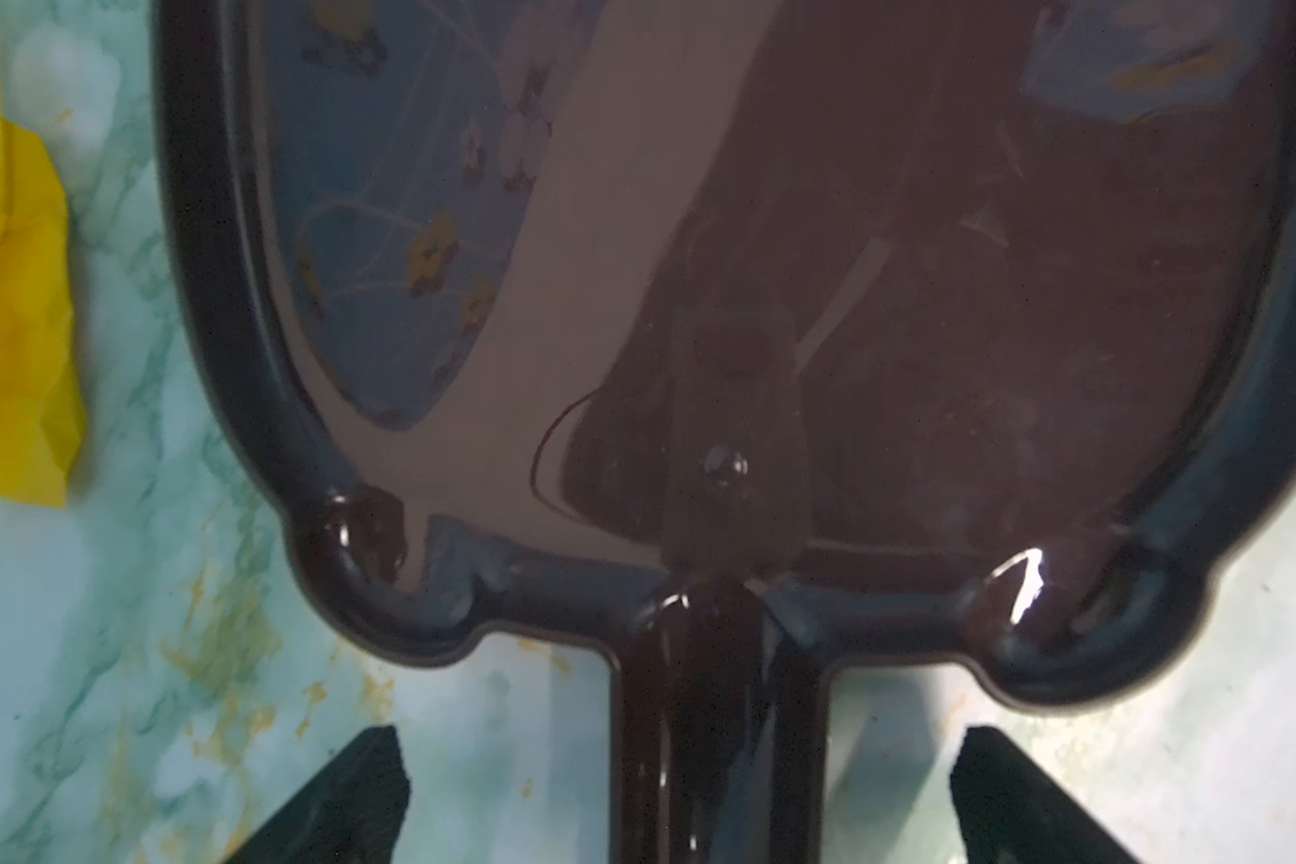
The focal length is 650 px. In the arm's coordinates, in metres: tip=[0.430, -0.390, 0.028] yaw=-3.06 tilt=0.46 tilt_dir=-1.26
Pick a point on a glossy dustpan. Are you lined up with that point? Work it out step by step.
Glossy dustpan: at (780, 231)
Where the gripper would land: (669, 762)
Offset right in the image ~ 0.016 m
Offset up in the image ~ 0.072 m
Image right, in the arm's axes = (cos(yaw), sin(yaw)) = (cos(-3.06), sin(-3.06)) = (-0.997, -0.082)
Image up, in the arm's axes = (-sin(yaw), cos(yaw)) = (0.082, -0.997)
Move = offset right * image right + offset up * image up = 0.016 * (-0.997, -0.082) + 0.072 * (0.082, -0.997) = (-0.010, -0.073) m
New position = tip + move = (0.430, -0.390) + (-0.010, -0.073) = (0.420, -0.463) m
Length of the move = sqrt((-0.010)**2 + (-0.073)**2) = 0.074 m
Lined up (within 0.02 m)? 0.074 >= 0.02, so no
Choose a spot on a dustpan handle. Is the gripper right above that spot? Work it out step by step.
Dustpan handle: at (722, 709)
Where the gripper would land: (669, 762)
Offset right in the image ~ 0.008 m
Offset up in the image ~ 0.006 m
Image right, in the arm's axes = (cos(yaw), sin(yaw)) = (cos(-3.06), sin(-3.06)) = (-0.997, -0.082)
Image up, in the arm's axes = (-sin(yaw), cos(yaw)) = (0.082, -0.997)
Move = offset right * image right + offset up * image up = 0.008 * (-0.997, -0.082) + 0.006 * (0.082, -0.997) = (-0.007, -0.007) m
New position = tip + move = (0.430, -0.390) + (-0.007, -0.007) = (0.423, -0.397) m
Length of the move = sqrt((-0.007)**2 + (-0.007)**2) = 0.010 m
Lined up (within 0.02 m)? 0.010 < 0.02, so yes
